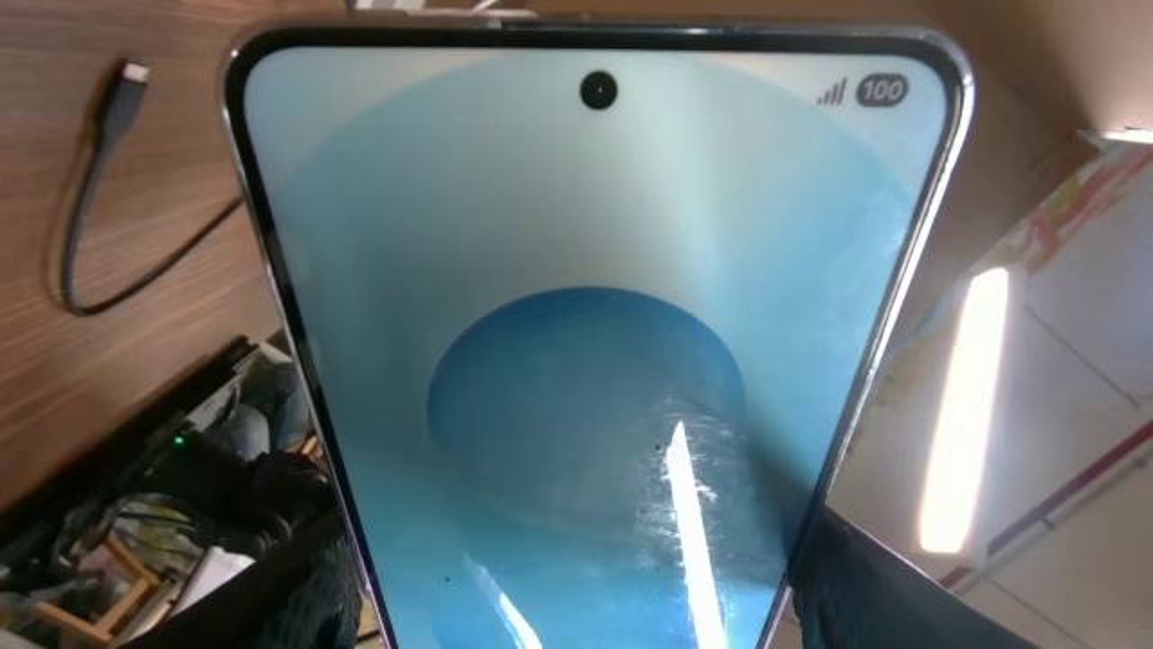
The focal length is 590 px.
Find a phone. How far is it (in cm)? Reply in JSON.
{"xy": [595, 217], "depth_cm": 5.9}
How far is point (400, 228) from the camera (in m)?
0.060
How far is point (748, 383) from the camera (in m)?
0.069
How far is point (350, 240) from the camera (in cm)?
6.1
